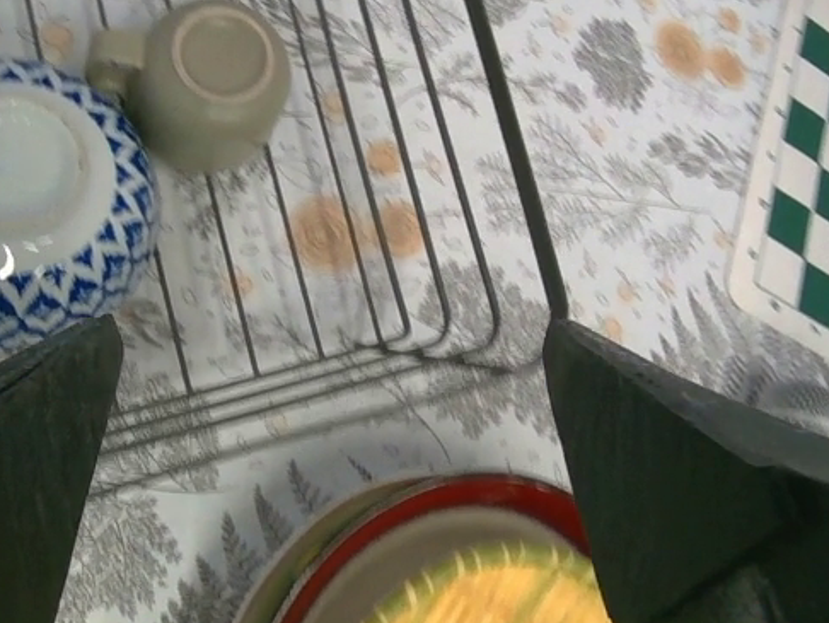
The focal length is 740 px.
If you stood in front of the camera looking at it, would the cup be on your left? no
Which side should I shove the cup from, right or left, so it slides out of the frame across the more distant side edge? left
